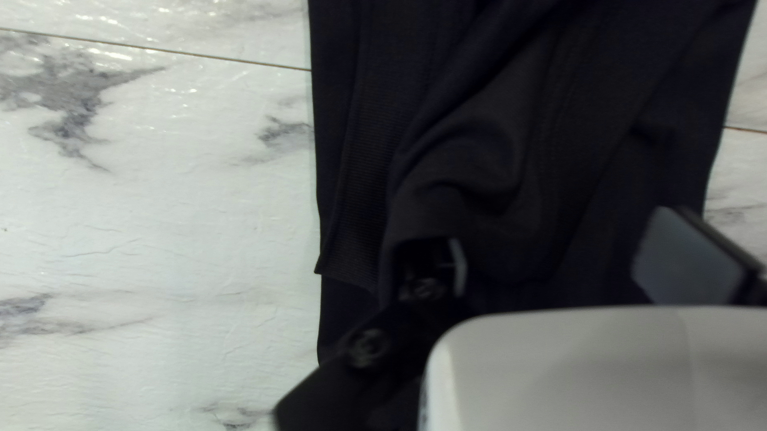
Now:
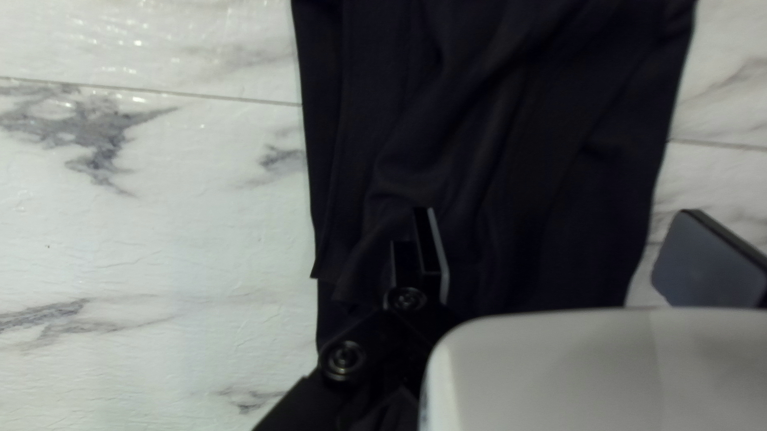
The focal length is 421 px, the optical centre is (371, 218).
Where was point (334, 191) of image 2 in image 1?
[344, 171]
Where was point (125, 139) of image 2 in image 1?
[101, 103]
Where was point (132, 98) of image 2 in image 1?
[111, 54]
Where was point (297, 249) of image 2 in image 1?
[298, 241]
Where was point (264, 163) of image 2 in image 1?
[264, 137]
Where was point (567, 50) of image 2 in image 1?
[631, 1]
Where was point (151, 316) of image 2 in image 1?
[125, 317]
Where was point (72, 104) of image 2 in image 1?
[39, 58]
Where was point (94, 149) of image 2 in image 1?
[63, 113]
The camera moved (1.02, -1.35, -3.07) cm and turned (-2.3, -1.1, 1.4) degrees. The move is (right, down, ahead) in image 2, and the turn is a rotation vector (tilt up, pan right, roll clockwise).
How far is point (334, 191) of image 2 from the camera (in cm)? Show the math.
In image 1: (344, 171)
Lens distortion: small
With the camera's turn undone = (344, 171) rotated by (2.3, 1.1, -1.4) degrees = (351, 154)
Shift in y = 154 - 191 = -37 px
Pixels from centre = 154 - 218 = -64 px
Depth = (focal length · move down - pixels from centre · move ahead) / shift = (421 · (-1.35) - (-64) · (-3.07)) / (-37) = (-568.35 - 196.48) / (-37) = -764.83 / (-37) = 20.7 cm
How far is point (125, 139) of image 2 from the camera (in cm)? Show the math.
In image 1: (101, 103)
Lens distortion: small
With the camera's turn undone = (101, 103) rotated by (2.3, 1.1, -1.4) degrees = (106, 93)
Shift in y = 93 - 139 = -46 px
Pixels from centre = 93 - 218 = -125 px
Depth = (focal length · move down - pixels from centre · move ahead) / shift = (421 · (-1.35) - (-125) · (-3.07)) / (-46) = (-568.35 - 383.75) / (-46) = -952.1 / (-46) = 20.7 cm
